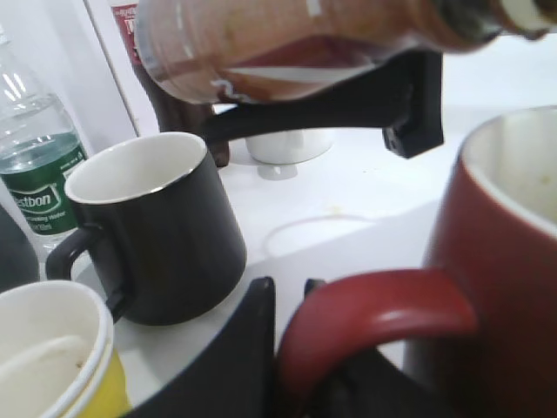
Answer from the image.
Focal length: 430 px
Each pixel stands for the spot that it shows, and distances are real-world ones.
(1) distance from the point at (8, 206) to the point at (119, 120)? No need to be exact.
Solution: 0.17 meters
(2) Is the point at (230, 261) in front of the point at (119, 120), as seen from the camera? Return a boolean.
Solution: True
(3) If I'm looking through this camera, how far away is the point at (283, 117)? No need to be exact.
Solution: 0.15 meters
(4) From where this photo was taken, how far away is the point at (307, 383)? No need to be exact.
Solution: 0.07 meters
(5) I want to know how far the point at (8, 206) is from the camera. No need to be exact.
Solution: 0.32 meters
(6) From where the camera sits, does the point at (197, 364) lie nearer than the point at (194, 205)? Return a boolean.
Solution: True
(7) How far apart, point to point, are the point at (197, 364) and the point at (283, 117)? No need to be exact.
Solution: 0.10 meters
